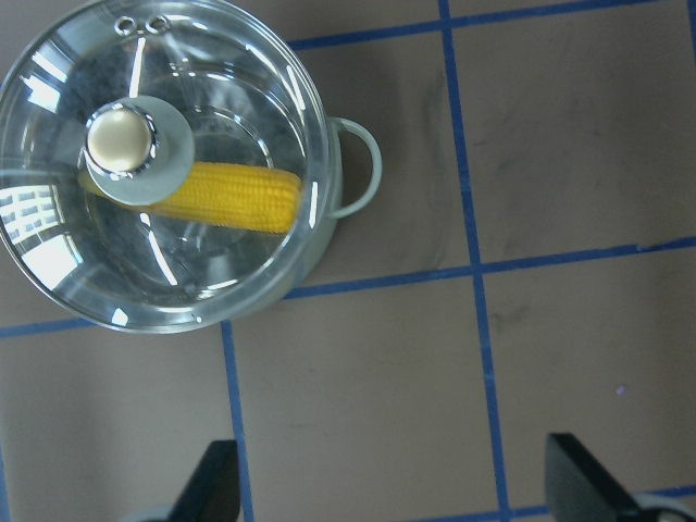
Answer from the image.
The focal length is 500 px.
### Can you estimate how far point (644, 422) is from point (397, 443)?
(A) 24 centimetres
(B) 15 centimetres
A

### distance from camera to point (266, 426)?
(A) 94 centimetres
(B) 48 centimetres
B

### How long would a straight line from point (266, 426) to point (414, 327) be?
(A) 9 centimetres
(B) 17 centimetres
B

